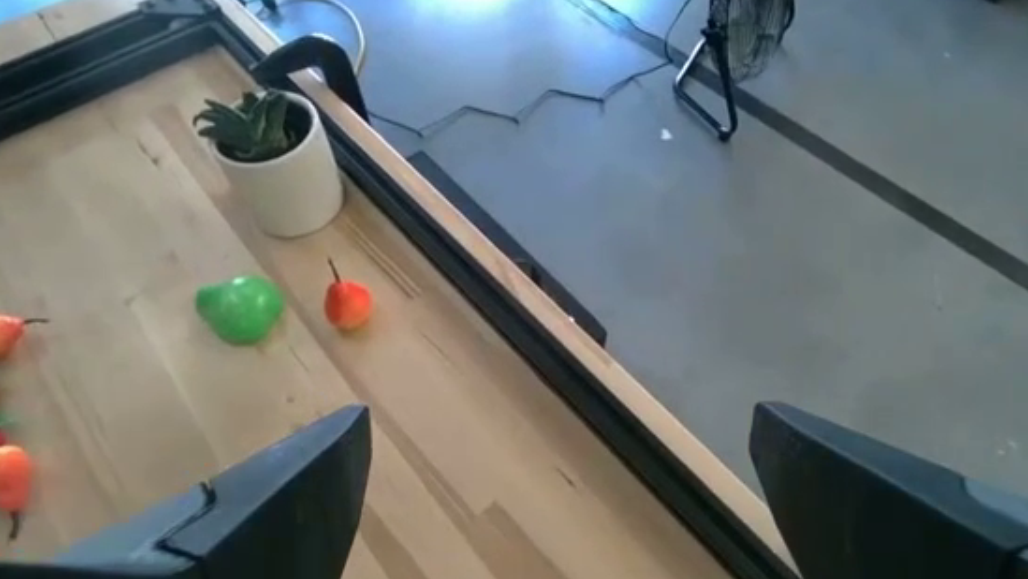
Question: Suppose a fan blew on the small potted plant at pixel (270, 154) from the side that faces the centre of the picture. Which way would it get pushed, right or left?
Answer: left

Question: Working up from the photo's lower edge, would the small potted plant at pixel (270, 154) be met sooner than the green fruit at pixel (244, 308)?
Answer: no

